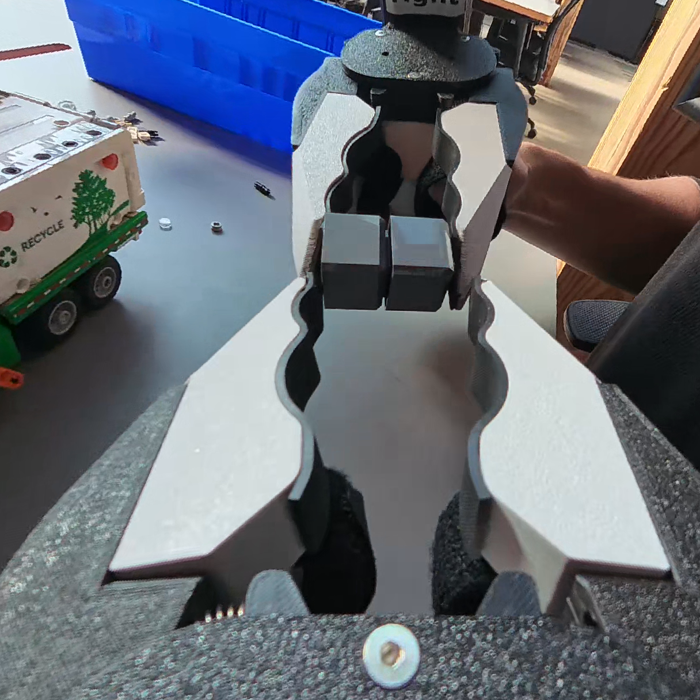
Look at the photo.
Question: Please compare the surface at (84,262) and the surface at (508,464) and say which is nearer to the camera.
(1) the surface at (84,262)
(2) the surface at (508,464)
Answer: (2) the surface at (508,464)

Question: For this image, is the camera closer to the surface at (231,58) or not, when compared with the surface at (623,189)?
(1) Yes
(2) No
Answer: (2) No

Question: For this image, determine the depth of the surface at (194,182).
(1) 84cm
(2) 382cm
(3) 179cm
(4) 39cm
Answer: (4) 39cm

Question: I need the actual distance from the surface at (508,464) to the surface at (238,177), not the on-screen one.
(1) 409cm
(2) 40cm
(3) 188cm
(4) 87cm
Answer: (2) 40cm

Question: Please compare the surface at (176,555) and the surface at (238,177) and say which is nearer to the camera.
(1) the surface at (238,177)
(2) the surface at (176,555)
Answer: (2) the surface at (176,555)

